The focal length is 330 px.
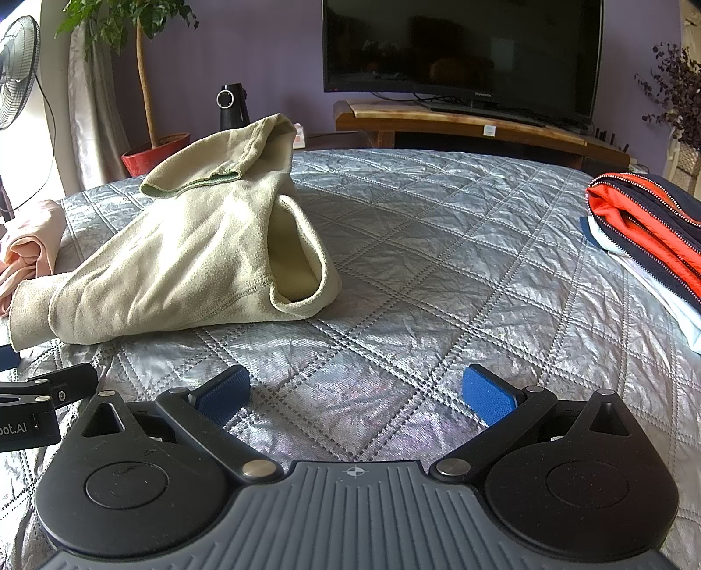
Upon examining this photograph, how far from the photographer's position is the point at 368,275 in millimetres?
199

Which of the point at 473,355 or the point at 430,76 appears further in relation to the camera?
the point at 430,76

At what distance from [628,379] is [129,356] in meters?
0.270

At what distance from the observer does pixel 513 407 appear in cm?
8.5

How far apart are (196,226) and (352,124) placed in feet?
2.362

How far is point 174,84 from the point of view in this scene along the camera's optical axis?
895 millimetres

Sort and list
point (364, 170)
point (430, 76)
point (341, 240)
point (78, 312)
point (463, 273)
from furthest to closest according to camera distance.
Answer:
point (430, 76), point (364, 170), point (341, 240), point (463, 273), point (78, 312)

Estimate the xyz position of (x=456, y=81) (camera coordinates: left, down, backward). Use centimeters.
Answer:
(-29.3, -64.6, -80.1)

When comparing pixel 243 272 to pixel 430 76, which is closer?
pixel 243 272

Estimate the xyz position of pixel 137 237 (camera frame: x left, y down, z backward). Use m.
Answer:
(0.130, -0.034, -0.158)

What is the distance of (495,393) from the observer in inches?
3.95

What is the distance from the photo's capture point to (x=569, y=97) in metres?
0.811

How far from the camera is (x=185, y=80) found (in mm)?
899

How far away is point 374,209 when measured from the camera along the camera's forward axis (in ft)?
0.890

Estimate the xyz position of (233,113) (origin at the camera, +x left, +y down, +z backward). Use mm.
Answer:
(388, -566, -849)

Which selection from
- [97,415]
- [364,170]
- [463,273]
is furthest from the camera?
[364,170]

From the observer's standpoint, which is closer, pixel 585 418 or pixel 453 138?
pixel 585 418

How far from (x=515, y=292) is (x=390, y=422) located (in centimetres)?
11.8

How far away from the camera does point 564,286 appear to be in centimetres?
19.0

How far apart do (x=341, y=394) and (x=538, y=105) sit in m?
1.158

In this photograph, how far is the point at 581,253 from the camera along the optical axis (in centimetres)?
22.8

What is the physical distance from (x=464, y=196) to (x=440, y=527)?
0.307m

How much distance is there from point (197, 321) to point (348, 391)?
8.1 cm
